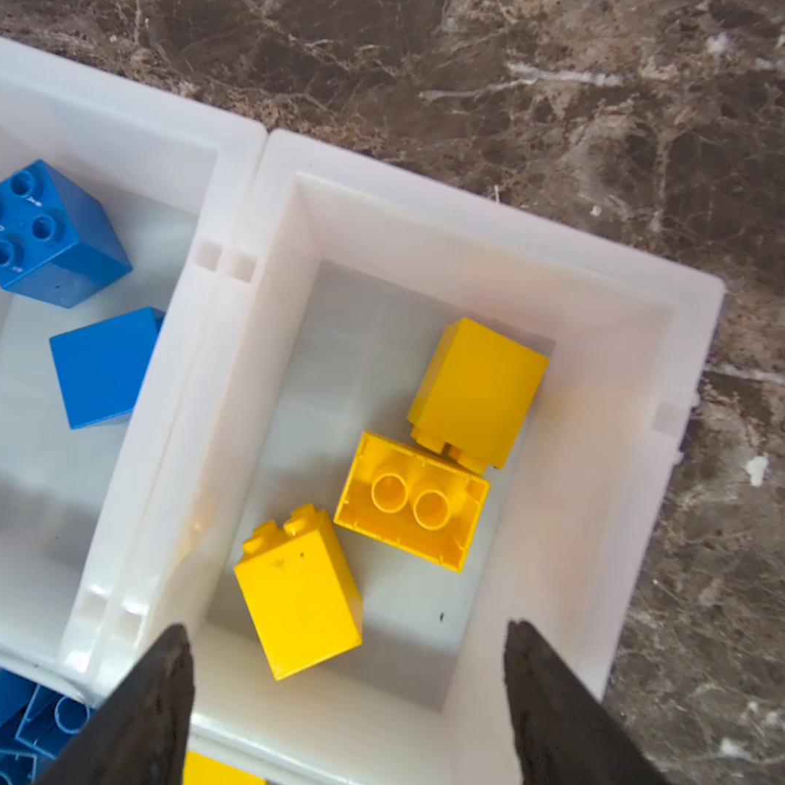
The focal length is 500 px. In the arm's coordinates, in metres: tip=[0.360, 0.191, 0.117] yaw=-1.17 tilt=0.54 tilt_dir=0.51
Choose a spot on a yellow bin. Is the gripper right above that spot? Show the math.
Yellow bin: pixel (484, 222)
Where the gripper would land: (354, 539)
Offset right in the image: about 0.034 m
Offset up in the image: about 0.086 m
Image right, in the arm's axes = (cos(yaw), sin(yaw)) = (cos(-1.17), sin(-1.17)) = (0.390, -0.921)
Image up, in the arm's axes = (-sin(yaw), cos(yaw)) = (0.921, 0.390)
Move = offset right * image right + offset up * image up = 0.034 * (0.390, -0.921) + 0.086 * (0.921, 0.390) = (0.092, 0.002) m
Goal = tip + move = (0.360, 0.191) + (0.092, 0.002) = (0.452, 0.193) m
Distance to move = sqrt(0.092^2 + 0.002^2) = 0.092 m
Lined up (within 0.02 m)? 0.092 >= 0.02, so no
